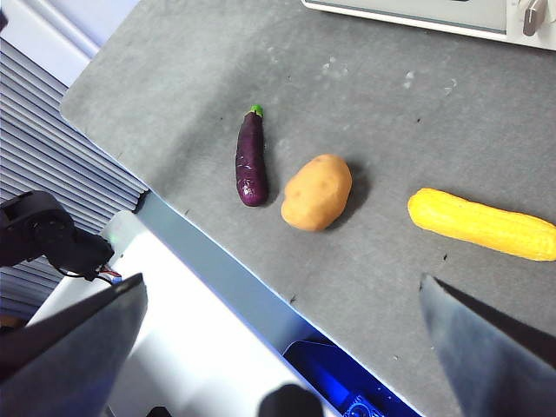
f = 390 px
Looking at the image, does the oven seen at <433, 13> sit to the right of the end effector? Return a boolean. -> True
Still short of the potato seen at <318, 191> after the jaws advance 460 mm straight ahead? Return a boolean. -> False
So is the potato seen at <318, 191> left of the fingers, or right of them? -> Right
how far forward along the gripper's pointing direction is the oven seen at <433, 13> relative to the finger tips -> Roughly 37 cm
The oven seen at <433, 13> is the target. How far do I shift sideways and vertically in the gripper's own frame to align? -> Right: 17 cm; up: 11 cm
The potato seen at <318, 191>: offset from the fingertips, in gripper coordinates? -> Right: 4 cm; down: 6 cm; forward: 27 cm
